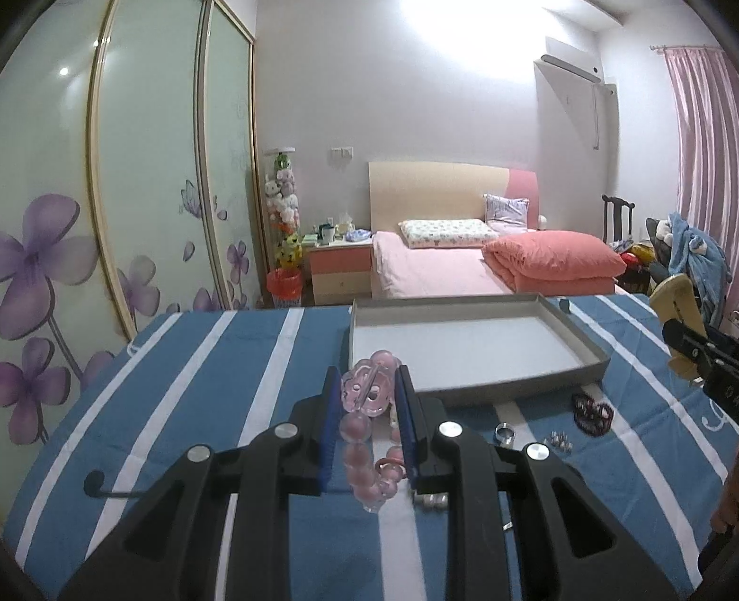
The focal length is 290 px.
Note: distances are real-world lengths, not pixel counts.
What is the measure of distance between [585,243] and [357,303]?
1386 mm

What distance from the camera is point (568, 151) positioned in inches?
79.94

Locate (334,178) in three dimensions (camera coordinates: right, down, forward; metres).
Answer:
(-0.267, -0.947, 2.110)

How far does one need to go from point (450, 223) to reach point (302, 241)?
1.111m

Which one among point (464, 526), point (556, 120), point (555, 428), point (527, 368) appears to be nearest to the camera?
point (464, 526)

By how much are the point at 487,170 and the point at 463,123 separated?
43.8 centimetres

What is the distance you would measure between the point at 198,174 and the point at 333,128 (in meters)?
1.159

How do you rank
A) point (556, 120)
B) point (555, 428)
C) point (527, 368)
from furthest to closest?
1. point (556, 120)
2. point (527, 368)
3. point (555, 428)

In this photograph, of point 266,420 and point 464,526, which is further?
point 266,420

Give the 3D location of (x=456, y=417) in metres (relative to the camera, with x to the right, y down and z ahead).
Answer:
(0.088, 0.118, 0.269)

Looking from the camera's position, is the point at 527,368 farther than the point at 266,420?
Yes

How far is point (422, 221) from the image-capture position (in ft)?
6.919

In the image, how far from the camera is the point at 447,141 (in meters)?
2.023

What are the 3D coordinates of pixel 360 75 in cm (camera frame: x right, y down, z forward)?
(-7.2, -175.3, 177.2)

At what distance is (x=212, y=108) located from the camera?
1.214 meters

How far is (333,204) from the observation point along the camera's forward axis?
2.188m

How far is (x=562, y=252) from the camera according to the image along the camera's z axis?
114.6cm

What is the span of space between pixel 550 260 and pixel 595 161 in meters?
2.168

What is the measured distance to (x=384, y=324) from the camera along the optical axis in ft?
1.449

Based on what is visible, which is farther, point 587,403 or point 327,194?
point 327,194

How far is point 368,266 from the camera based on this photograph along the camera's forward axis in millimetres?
2039

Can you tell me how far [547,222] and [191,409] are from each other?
278.0 cm

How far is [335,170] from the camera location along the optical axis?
6.841 ft
